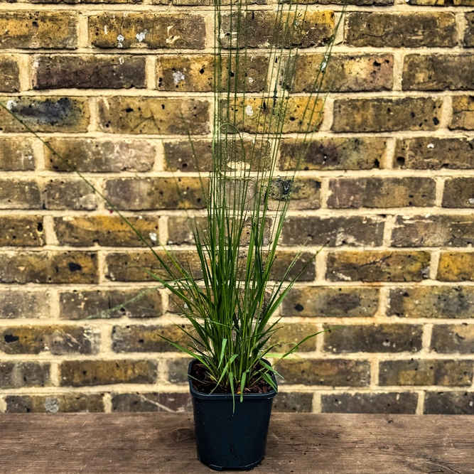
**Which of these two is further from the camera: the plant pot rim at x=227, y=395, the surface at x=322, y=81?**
It's the surface at x=322, y=81.

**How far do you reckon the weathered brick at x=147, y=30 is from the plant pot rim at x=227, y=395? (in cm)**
Close to 66 cm.

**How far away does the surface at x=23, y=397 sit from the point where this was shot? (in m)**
That's 1.42 m.

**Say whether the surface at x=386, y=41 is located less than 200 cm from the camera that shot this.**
yes

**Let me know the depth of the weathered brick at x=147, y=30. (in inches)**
Its depth is about 52 in.

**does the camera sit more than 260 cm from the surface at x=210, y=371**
no

